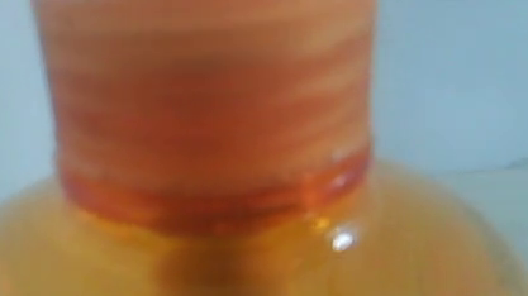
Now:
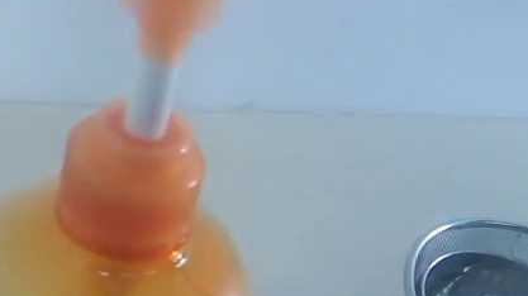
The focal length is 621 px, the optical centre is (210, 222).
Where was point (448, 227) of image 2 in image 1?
out of view
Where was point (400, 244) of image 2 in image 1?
out of view
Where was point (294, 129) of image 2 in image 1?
out of view
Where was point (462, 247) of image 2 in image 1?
out of view
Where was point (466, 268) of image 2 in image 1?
out of view
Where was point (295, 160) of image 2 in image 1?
out of view
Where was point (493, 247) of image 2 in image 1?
out of view
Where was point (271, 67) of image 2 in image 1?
out of view
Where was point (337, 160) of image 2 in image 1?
out of view
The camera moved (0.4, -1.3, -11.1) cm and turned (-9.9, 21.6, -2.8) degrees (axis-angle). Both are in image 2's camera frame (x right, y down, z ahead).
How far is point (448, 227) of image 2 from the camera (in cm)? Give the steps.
Same point in image 1: out of view, so can't triangulate
Depth by eye ≈ 44.2 cm
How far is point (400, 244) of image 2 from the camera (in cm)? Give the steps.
Same point in image 1: out of view, so can't triangulate
Depth by eye ≈ 55.4 cm
